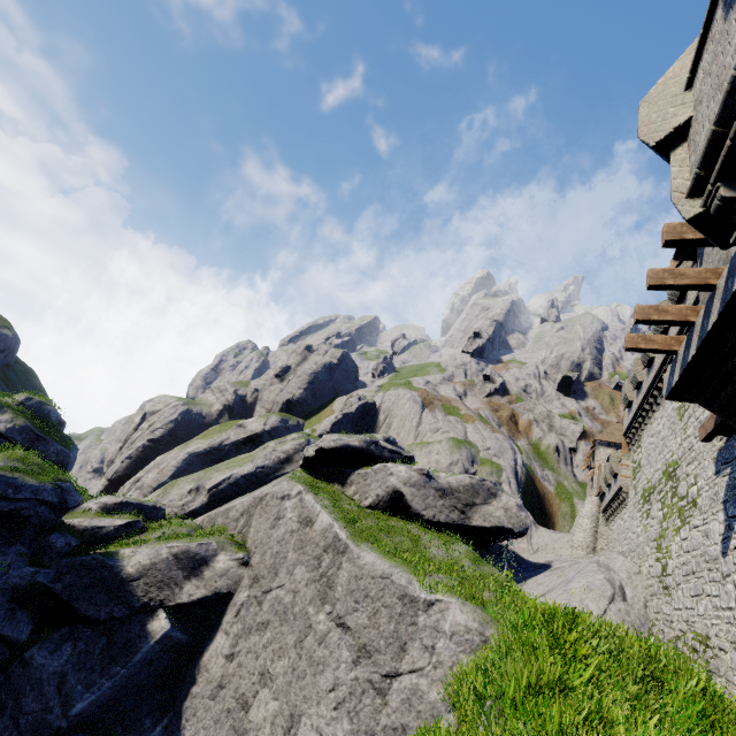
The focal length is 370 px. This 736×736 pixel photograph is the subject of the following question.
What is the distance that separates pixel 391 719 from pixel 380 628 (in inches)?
128

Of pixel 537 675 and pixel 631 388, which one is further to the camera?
pixel 631 388

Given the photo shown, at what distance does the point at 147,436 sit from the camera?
2302 inches

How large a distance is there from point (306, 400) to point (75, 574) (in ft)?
162

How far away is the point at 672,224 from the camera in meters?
8.73

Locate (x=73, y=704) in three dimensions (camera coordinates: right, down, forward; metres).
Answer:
(-17.42, 19.87, 21.73)

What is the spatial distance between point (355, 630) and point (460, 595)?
221 inches

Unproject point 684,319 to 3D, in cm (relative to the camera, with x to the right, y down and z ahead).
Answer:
(900, -139, 1045)

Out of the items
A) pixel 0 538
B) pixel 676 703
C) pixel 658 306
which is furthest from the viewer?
pixel 0 538

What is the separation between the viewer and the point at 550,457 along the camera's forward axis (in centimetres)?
5859

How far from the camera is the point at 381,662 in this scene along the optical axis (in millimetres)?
17172

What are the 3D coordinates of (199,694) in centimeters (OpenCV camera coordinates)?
(-1090, 2110, 2381)

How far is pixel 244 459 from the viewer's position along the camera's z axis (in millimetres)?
43375

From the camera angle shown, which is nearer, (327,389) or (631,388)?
(631,388)

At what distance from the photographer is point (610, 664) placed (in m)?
8.67

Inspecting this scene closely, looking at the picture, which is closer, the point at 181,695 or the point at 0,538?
the point at 0,538

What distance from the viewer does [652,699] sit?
27.0ft

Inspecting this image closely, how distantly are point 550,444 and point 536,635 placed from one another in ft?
192

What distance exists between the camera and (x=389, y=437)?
35.4m

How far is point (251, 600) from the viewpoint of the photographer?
2497cm

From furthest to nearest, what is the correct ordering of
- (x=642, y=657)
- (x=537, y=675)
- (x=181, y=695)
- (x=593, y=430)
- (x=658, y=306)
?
(x=593, y=430)
(x=181, y=695)
(x=658, y=306)
(x=642, y=657)
(x=537, y=675)

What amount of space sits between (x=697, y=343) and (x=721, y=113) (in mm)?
7576

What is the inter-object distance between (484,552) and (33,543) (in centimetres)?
3540
